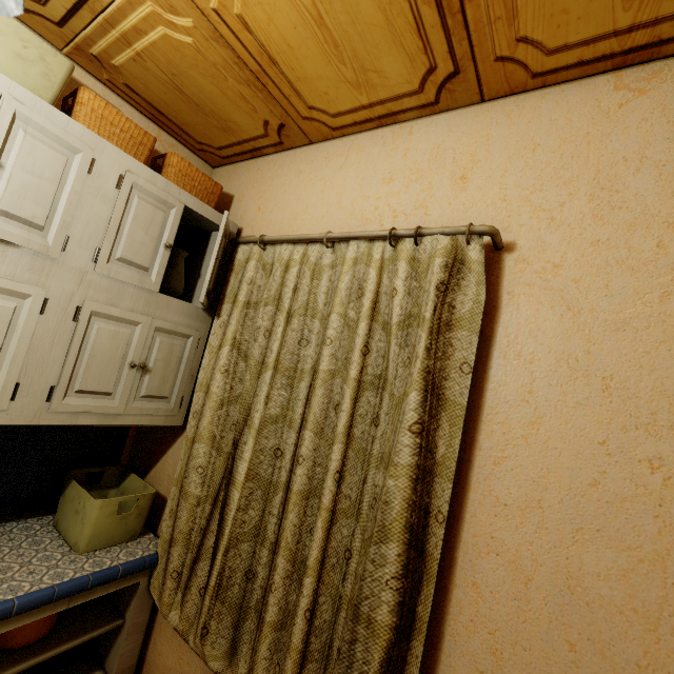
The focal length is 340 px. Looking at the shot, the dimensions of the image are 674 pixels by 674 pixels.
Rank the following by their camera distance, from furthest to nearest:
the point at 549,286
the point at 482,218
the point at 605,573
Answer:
the point at 482,218 → the point at 549,286 → the point at 605,573

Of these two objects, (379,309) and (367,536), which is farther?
(379,309)

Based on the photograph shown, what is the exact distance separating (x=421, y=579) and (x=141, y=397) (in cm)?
136

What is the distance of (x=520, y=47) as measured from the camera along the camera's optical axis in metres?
1.07

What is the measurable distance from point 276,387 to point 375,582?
0.72 metres

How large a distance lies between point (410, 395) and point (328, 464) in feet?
1.32

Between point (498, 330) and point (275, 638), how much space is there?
51.0 inches

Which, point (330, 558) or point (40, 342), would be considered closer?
point (330, 558)

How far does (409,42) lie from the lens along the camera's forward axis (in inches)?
44.5

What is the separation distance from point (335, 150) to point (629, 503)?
5.67ft

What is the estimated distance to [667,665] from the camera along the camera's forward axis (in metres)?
0.75

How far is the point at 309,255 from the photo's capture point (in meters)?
1.45

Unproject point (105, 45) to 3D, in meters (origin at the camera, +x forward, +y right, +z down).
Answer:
(1.44, -0.99, -1.24)

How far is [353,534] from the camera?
112 centimetres

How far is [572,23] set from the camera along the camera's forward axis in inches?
38.2

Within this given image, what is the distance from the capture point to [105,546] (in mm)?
1502

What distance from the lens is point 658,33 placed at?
946mm

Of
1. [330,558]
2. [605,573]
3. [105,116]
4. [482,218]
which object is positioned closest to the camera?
[605,573]

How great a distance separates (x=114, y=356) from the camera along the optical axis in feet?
4.68

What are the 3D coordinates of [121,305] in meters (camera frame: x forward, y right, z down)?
(1.44, -0.92, -0.13)

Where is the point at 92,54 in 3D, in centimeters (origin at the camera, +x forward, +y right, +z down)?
(150, -109, -126)

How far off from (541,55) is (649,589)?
1.51 meters
